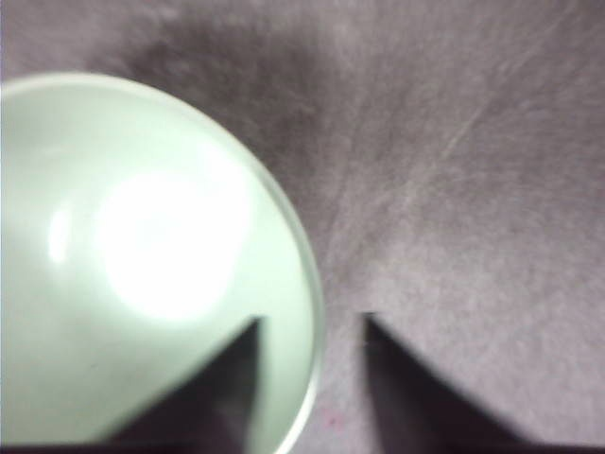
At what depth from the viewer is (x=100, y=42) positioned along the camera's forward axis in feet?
0.530

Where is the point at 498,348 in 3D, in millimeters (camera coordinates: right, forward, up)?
(72, 165, -47)

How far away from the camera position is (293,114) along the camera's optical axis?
15.8 cm

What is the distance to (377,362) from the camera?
0.365ft

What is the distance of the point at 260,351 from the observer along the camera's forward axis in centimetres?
11.1

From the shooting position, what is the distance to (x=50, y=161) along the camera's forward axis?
151 mm

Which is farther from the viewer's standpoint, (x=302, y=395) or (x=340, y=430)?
(x=340, y=430)

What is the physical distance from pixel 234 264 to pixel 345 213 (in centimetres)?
4.8

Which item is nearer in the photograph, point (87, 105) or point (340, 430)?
point (87, 105)

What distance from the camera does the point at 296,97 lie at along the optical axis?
6.17 inches

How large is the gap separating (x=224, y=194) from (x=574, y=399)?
156mm

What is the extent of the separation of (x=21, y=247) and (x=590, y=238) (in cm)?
21.0

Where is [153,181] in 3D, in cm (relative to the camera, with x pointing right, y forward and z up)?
(-6.0, 16.3, 1.7)

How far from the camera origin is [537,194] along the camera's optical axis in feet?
0.501

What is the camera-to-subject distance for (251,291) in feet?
0.549

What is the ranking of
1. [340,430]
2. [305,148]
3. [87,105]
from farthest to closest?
1. [340,430]
2. [305,148]
3. [87,105]

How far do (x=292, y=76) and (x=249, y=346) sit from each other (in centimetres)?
9.8

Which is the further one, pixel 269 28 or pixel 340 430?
pixel 340 430

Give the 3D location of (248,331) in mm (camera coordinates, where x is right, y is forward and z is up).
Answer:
(-16, 109, -27)

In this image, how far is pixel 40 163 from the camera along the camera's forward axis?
0.492ft

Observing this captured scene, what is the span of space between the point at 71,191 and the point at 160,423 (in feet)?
0.386

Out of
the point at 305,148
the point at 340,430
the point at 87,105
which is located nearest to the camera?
the point at 87,105
